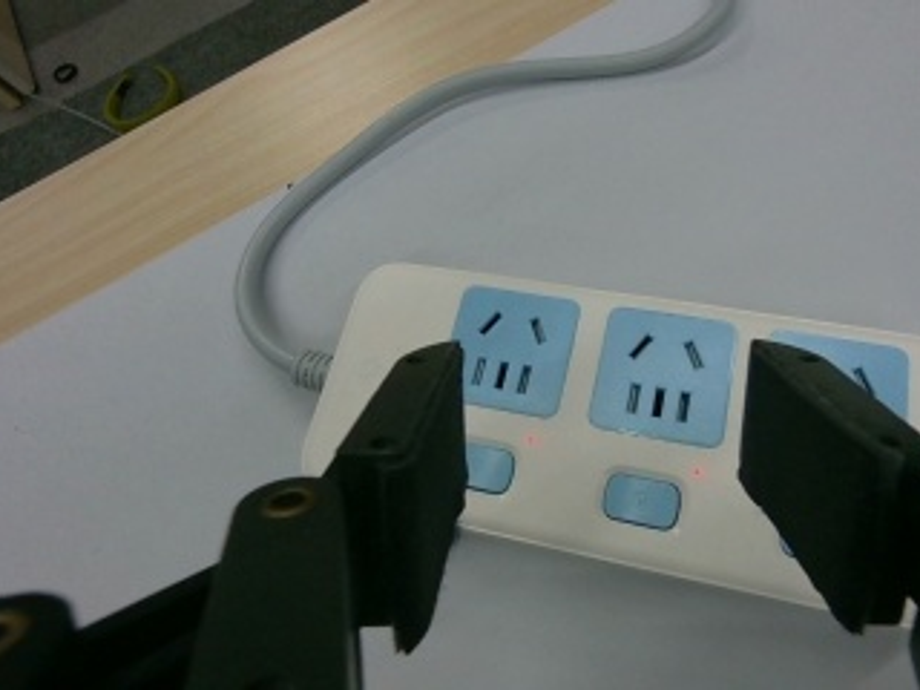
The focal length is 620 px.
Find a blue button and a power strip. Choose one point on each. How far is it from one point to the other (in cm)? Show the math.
Blue button: at (642, 498), depth: about 15.0 cm
Power strip: at (602, 378), depth: about 16.3 cm
Difference across the image: about 3.0 cm
Depth difference = 16.3 - 15.0 = 1.3 cm
Total distance = sqrt(difference across the image^2 + depth difference^2) = sqrt(3.0^2 + 1.3^2) = 3.3 cm
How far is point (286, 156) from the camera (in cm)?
27.6
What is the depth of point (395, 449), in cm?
7.2
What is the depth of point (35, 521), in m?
0.201
